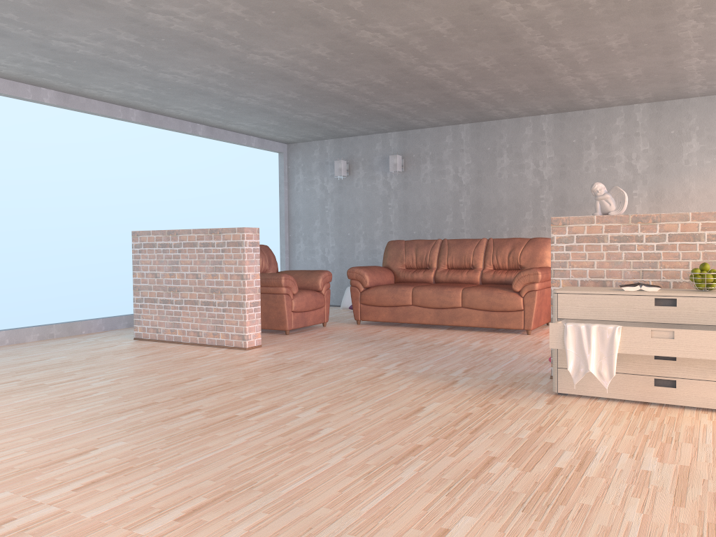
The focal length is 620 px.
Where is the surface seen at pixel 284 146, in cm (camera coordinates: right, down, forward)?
(-113, -186, 946)

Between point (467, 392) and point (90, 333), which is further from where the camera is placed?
point (90, 333)

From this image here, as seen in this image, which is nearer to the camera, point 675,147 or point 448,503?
point 448,503

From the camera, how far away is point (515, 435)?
9.38 ft

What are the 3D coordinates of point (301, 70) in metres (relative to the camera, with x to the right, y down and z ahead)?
(-0.51, -1.78, 5.59)

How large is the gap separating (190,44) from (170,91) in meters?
1.54

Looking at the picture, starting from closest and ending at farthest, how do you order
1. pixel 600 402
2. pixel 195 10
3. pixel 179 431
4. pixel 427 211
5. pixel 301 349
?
pixel 179 431, pixel 600 402, pixel 195 10, pixel 301 349, pixel 427 211

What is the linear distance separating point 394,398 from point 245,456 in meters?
1.20

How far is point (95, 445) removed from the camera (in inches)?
110

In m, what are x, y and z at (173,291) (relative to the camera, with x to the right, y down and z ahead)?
(-1.71, 0.21, 5.75)

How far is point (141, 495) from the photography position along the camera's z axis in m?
2.21

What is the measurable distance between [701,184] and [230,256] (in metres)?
5.12

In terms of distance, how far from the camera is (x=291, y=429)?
9.80ft

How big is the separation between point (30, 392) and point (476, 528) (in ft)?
10.0

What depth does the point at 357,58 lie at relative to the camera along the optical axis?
5.24 m

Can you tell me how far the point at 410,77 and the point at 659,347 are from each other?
12.0 ft

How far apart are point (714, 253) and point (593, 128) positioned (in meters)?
4.12

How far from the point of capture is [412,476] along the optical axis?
236 centimetres

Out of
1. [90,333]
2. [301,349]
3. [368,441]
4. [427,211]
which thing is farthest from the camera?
[427,211]

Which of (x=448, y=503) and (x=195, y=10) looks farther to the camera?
(x=195, y=10)

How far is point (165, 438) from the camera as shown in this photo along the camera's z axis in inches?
113

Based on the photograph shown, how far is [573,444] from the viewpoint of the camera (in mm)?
2720

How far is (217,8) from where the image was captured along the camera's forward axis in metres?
4.11
